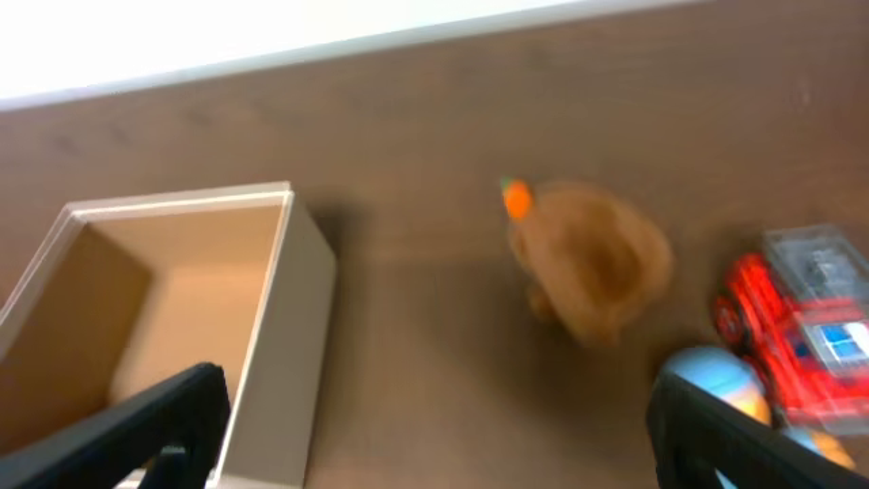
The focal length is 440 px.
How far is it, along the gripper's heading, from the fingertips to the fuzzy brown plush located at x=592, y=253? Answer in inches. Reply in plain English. 6.9 inches from the fingertips.
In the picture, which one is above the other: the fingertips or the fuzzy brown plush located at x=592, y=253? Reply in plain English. The fuzzy brown plush located at x=592, y=253 appears above the fingertips in the picture.
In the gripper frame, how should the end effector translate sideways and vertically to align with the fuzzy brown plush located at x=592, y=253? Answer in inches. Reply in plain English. Go 3.9 inches right and 1.9 inches down.
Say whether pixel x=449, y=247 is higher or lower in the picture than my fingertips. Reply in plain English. Pixel x=449, y=247 is higher in the picture.
